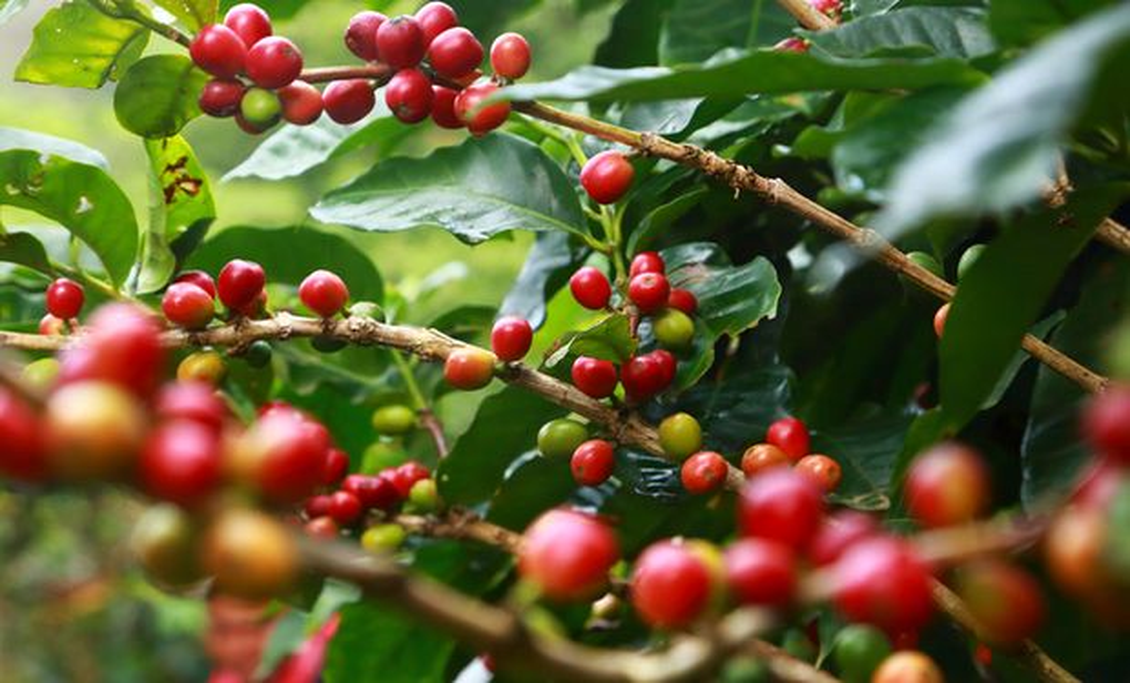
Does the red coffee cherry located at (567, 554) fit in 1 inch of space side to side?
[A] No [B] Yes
B

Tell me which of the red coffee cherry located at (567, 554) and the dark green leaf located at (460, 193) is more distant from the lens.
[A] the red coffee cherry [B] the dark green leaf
B

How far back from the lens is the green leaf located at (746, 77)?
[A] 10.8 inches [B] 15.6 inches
B

